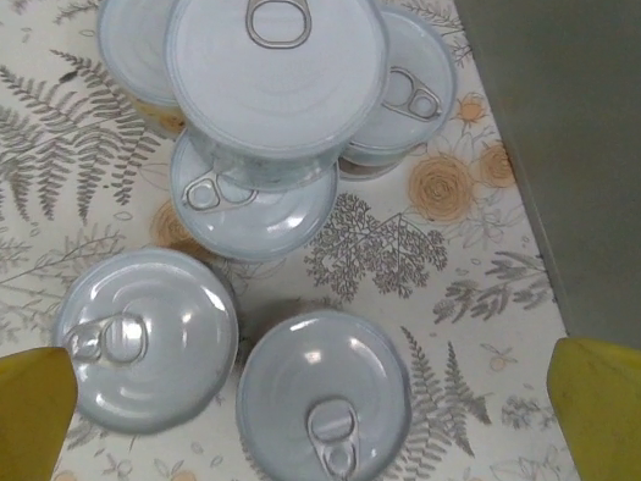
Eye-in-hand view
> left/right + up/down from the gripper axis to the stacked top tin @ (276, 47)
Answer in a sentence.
The alignment correction needed for the stacked top tin @ (276, 47) in the end effector's frame is 0.4 in left and 1.8 in up.
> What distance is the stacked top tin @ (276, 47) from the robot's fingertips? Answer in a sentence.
The stacked top tin @ (276, 47) sits 4.0 in from the gripper's fingertips.
